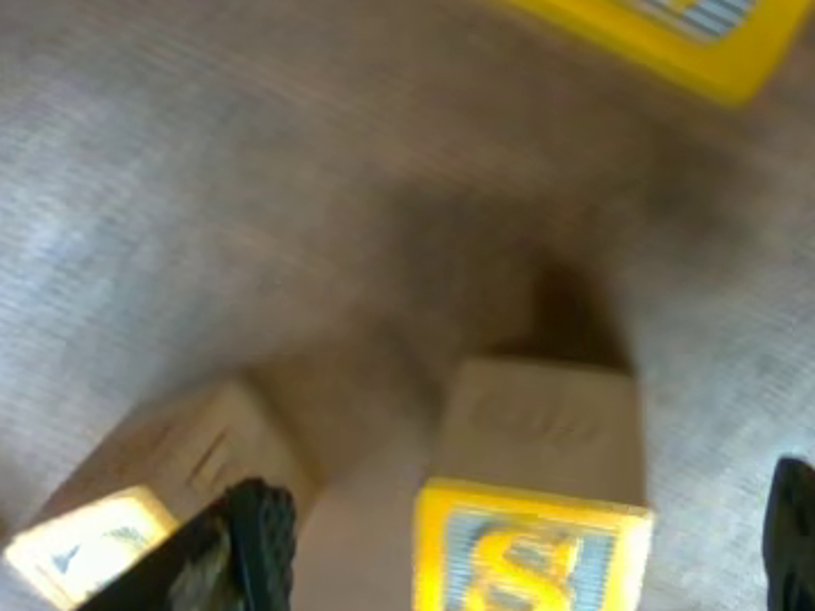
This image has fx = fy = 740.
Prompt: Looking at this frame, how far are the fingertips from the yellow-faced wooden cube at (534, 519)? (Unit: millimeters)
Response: 5 mm.

